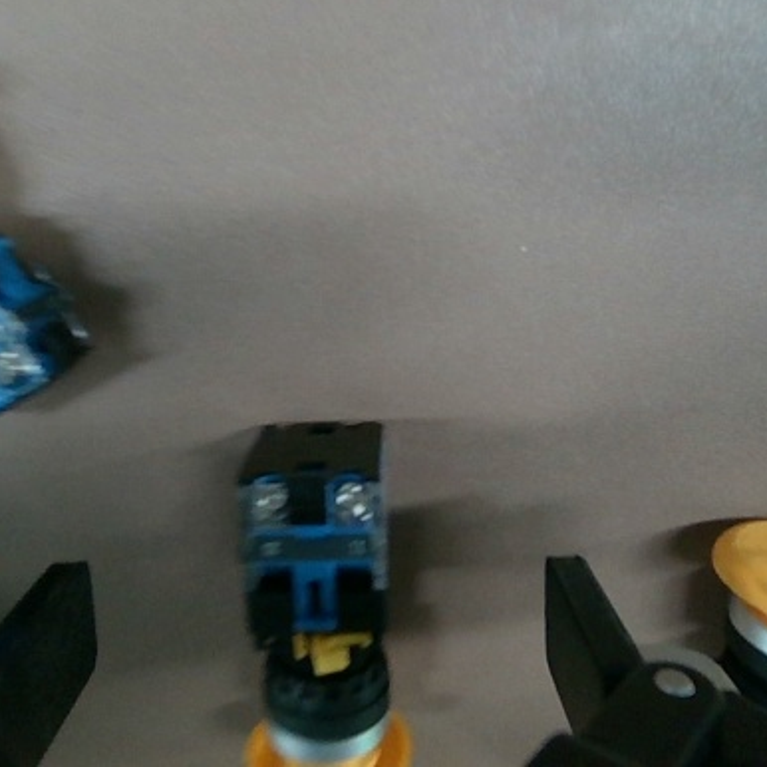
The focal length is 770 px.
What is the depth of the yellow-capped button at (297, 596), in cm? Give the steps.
Real span ≈ 2.9 cm
Edge pixels: (245, 599), (386, 593)
Apparent span = √((386 - 245)² + (599 - 593)²) = 141 px
Distance from the camera = focal length · real span / apparent span = 770 · 2.9 / 141 = 15.8 cm
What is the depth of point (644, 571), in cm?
18.9
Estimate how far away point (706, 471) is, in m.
0.184
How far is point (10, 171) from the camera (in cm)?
18.0
